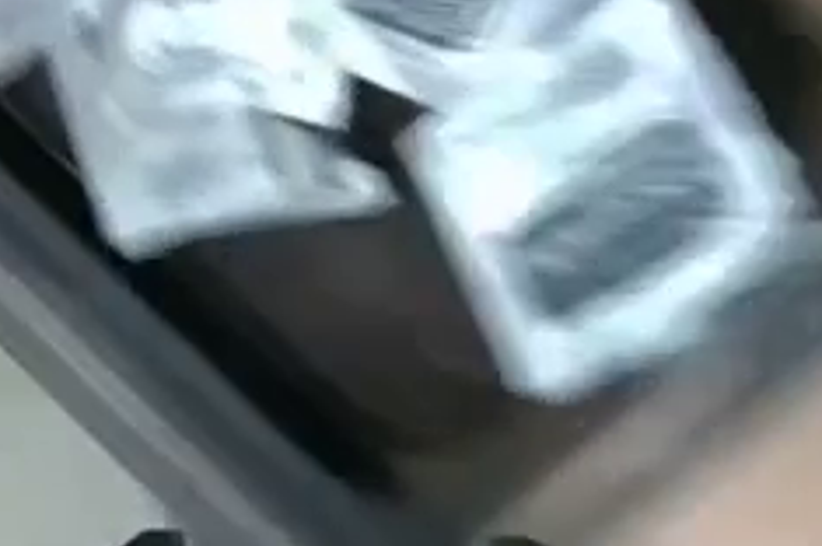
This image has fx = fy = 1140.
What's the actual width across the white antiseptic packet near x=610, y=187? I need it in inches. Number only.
2.3
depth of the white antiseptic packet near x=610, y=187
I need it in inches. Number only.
8.0
